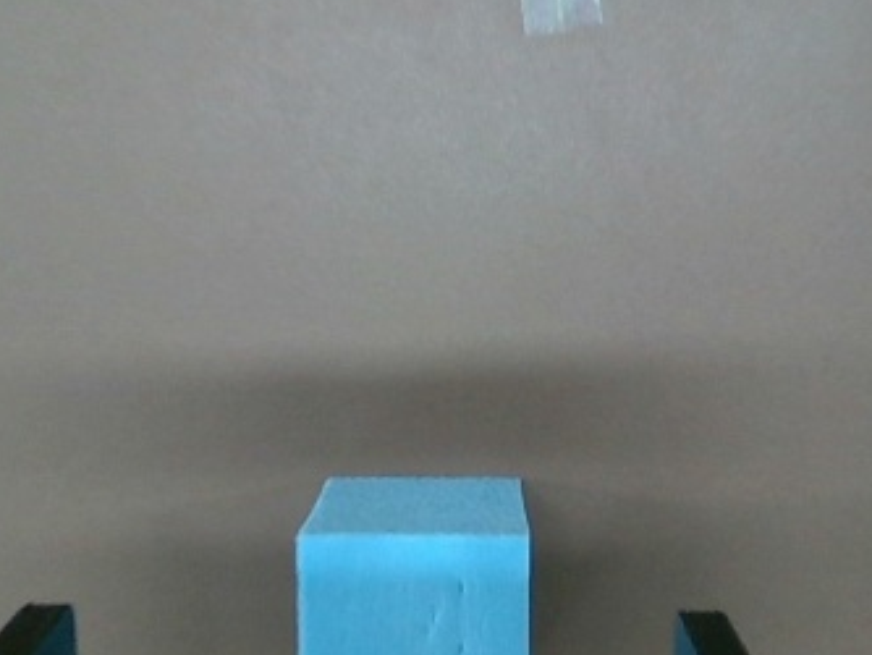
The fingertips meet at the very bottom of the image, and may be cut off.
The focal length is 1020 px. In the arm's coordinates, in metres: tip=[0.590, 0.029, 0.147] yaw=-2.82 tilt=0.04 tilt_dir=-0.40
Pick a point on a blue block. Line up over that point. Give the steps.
Blue block: pixel (415, 624)
Where the gripper would land: (423, 429)
Offset right in the picture ≈ 0.001 m
Offset up in the picture ≈ -0.029 m
Picture right, in the arm's axes = (cos(yaw), sin(yaw)) = (cos(-2.82), sin(-2.82)) = (-0.949, -0.316)
Picture up, in the arm's axes = (-sin(yaw), cos(yaw)) = (0.316, -0.949)
Move = offset right · picture right + offset up · picture up = 0.001 · (-0.949, -0.316) + (-0.029) · (0.316, -0.949) = (-0.010, 0.027) m
New position = tip + move = (0.590, 0.029) + (-0.010, 0.027) = (0.580, 0.056) m
Length of the move = √((-0.010)² + 0.027²) = 0.029 m
Lined up to begin with (within 0.02 m)? 0.029 ≥ 0.02, so no
